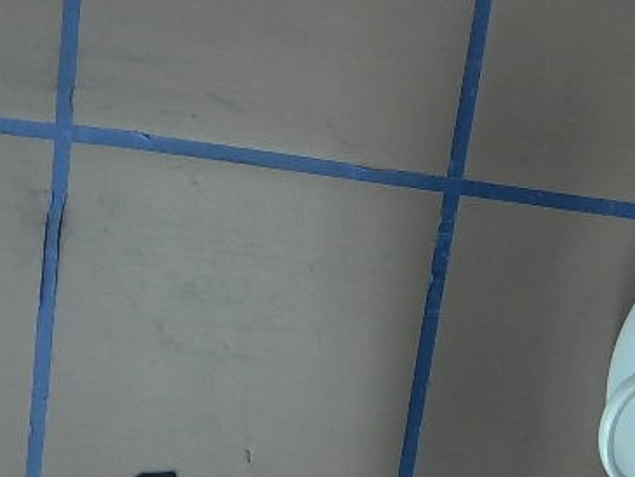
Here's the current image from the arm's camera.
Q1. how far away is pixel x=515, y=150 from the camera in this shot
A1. 48.4 cm.

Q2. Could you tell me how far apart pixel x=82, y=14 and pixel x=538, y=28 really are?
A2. 27.2 cm.

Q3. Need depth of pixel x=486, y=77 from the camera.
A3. 47.6 cm.

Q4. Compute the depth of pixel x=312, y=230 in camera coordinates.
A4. 50.1 cm.

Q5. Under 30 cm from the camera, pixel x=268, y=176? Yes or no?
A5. No.

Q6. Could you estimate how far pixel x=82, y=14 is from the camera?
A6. 48.1 cm.

